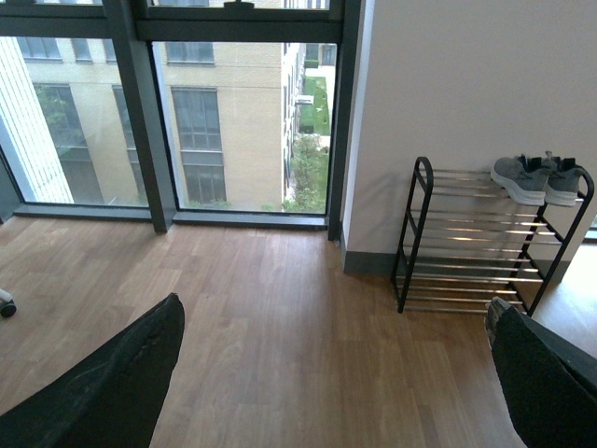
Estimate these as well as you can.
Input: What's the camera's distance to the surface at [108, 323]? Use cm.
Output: 118.8 cm
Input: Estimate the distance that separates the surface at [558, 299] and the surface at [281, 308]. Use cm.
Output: 95.7 cm
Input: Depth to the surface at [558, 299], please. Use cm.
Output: 127.6 cm
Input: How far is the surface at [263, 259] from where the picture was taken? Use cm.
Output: 147.1 cm
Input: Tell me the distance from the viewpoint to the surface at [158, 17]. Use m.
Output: 1.295 m
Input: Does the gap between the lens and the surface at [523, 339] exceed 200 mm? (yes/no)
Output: No
